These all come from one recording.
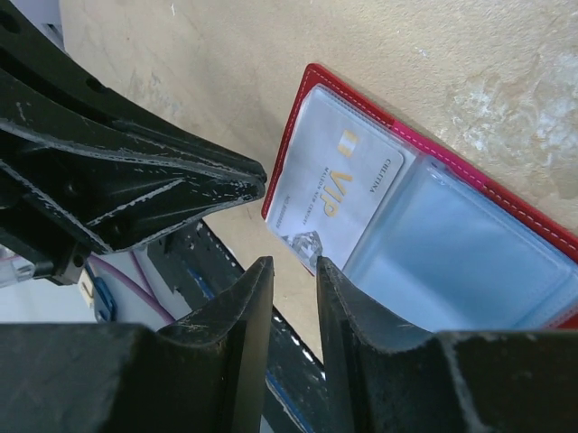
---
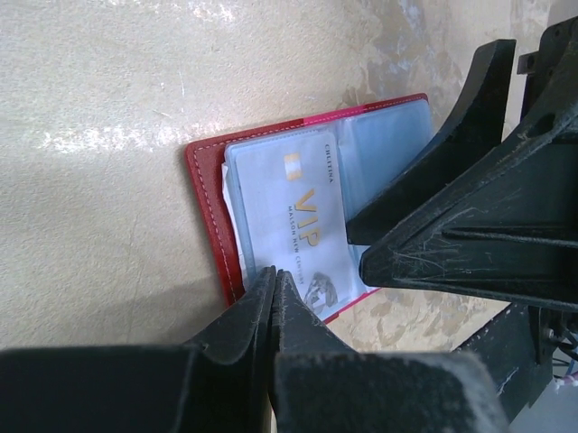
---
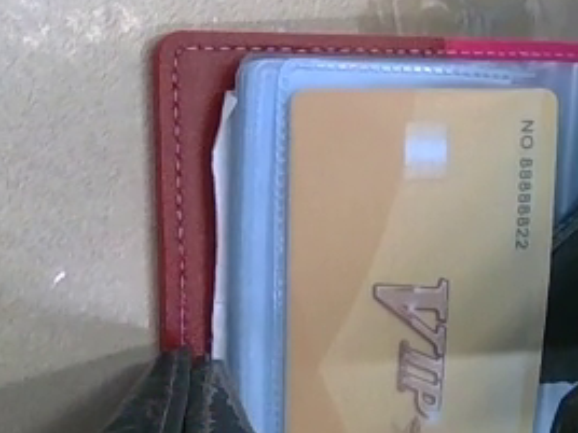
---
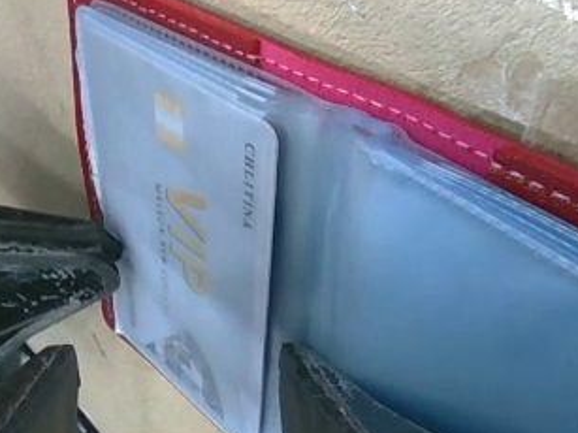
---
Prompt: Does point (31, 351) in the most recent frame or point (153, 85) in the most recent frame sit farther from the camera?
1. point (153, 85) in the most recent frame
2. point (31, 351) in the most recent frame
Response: 2

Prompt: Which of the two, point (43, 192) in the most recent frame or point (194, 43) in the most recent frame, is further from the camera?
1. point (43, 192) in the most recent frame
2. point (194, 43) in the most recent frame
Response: 1

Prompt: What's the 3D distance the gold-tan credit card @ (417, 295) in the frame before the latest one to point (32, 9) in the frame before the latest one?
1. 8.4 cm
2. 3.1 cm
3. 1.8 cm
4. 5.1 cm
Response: 1

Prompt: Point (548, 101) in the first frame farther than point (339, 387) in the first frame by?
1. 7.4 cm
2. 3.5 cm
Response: 2

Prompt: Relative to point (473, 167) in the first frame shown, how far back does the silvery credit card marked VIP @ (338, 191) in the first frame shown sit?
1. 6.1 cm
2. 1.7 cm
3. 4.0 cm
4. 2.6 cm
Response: 3

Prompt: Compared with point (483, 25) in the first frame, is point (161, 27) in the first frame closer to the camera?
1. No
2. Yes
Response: 1

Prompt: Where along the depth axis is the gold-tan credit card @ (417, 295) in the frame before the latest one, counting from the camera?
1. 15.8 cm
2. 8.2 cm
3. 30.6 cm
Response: 1

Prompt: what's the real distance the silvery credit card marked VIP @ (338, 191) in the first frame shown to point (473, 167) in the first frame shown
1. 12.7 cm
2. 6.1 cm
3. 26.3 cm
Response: 2

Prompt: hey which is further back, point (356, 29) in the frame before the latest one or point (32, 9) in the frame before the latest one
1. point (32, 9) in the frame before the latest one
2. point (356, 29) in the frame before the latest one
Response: 2

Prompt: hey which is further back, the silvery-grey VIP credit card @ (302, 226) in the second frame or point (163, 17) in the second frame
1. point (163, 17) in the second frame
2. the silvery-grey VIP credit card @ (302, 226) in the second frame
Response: 2

